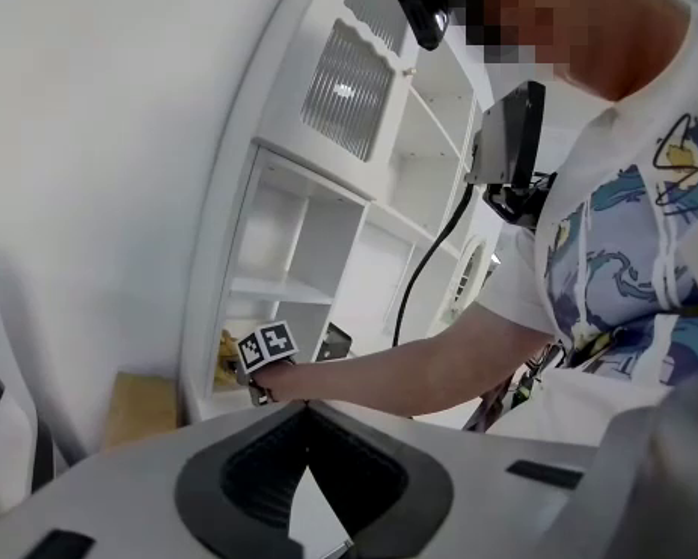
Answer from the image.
I need the actual distance from pixel x=273, y=166 to pixel x=156, y=225, not the on-screen one.
Answer:
12.3 inches
Say the depth of pixel x=374, y=342.
Answer:
42.6 inches
Now find how far pixel x=133, y=293 is from pixel x=374, y=342.
Answer:
38.4 inches
From the camera, how far is pixel x=166, y=131?
Answer:
13.8 inches
